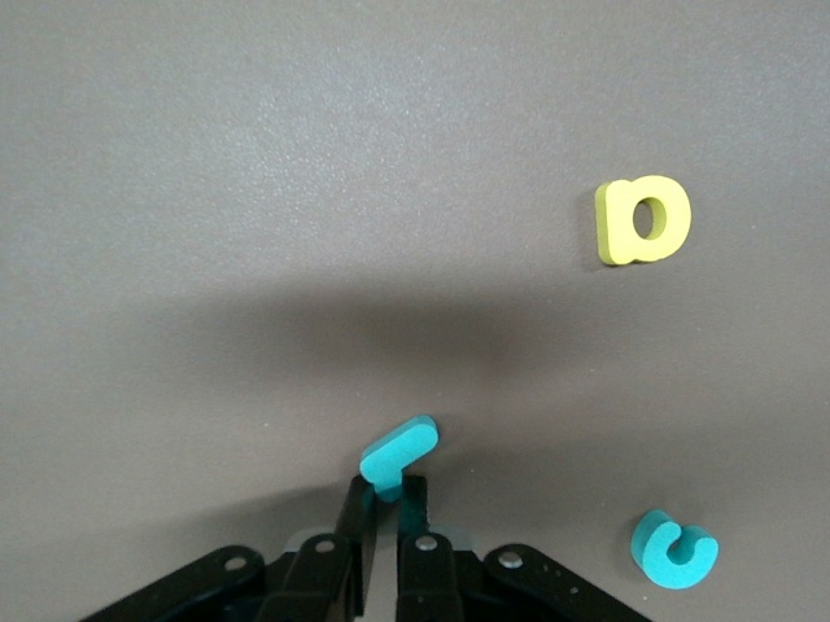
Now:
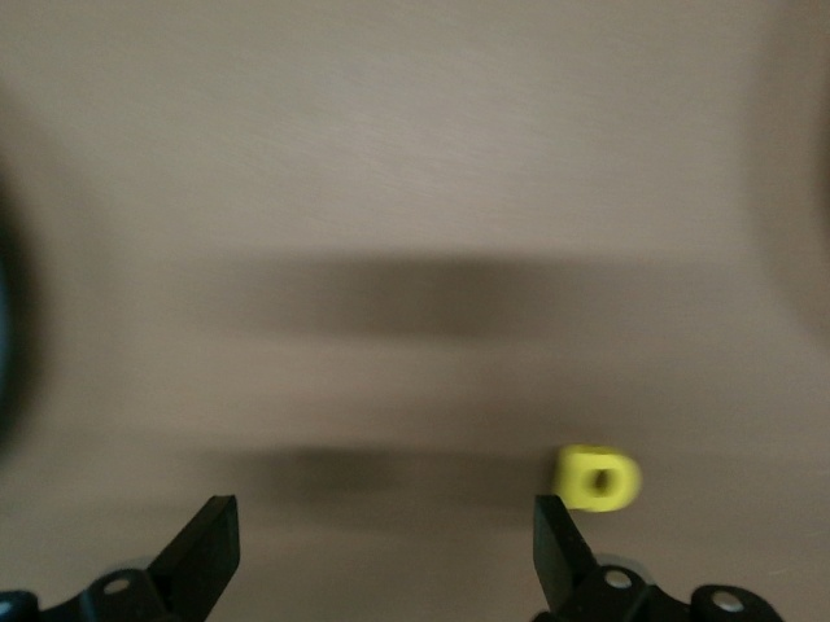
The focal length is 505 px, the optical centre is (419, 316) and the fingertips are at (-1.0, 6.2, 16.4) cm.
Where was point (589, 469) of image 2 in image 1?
[633, 201]
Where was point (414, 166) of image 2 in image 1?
out of view
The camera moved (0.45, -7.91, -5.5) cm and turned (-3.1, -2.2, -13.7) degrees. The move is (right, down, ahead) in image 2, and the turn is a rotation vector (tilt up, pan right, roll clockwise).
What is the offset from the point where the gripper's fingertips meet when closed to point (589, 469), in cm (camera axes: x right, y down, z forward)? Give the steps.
Match in image 1: (633, 201)
Lens distortion: small
Without the rotation = (633, 201) rotated by (3.1, 2.2, 13.7) degrees = (684, 228)
Shift in y = 228 − 469 = -241 px
Pixels from centre = 228 − 316 = -88 px
Depth = (focal length × move down − pixels from centre × move ahead) / shift = (505 × (-7.91) − (-88) × (-5.5)) / (-241) = (-3994.55 − 484) / (-241) = -4478.55 / (-241) = 18.6 cm
Right of the camera = (x − centre x) × depth / focal length = (589 − 419) × 18.6 / 505 = 6.3 cm
Down from the camera = (y − centre y) × depth / focal length = (469 − 316) × 18.6 / 505 = 5.6 cm
From the fingertips = (right, down, depth) − fingertips = (6.3, 5.6, 18.6) − (-1.0, 6.2, 16.4) = (7.3, -0.6, 2.2) cm
Between the fingers? no
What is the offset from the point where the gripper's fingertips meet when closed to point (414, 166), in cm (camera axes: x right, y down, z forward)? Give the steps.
Match in image 1: out of view, so can't triangulate
Depth ≈ 17.5 cm
Right of the camera = (x − centre x) × depth / focal length = (414 − 419) × 17.5 / 505 = -0.2 cm
Down from the camera = (y − centre y) × depth / focal length = (166 − 316) × 17.5 / 505 = -5.2 cm
From the fingertips = (right, down, depth) − fingertips = (-0.2, -5.2, 17.5) − (-1.0, 6.2, 16.4) = (0.8, -11.4, 1.1) cm
Between the fingers? no
